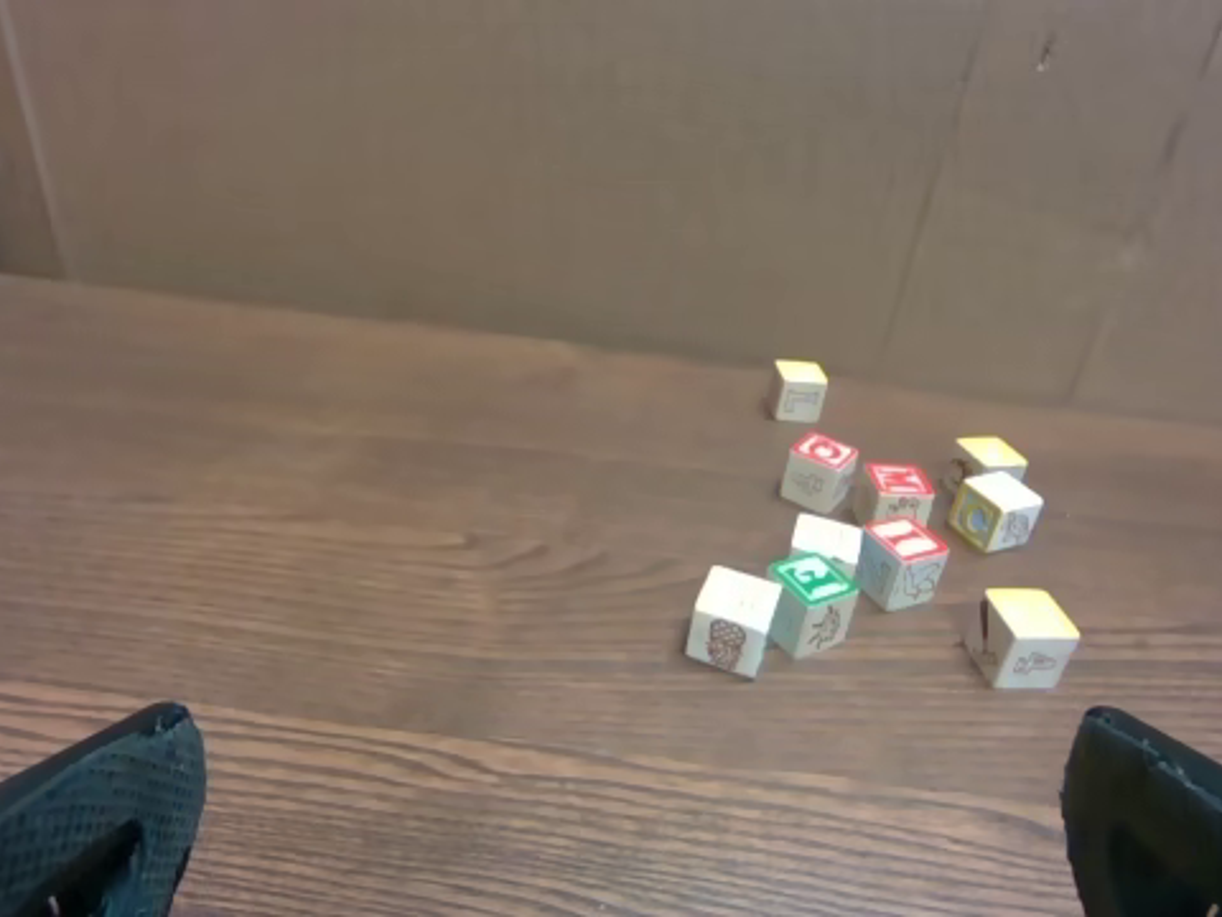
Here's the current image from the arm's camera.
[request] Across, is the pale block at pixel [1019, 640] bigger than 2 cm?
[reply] Yes.
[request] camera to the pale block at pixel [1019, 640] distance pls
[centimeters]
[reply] 33.6 cm.
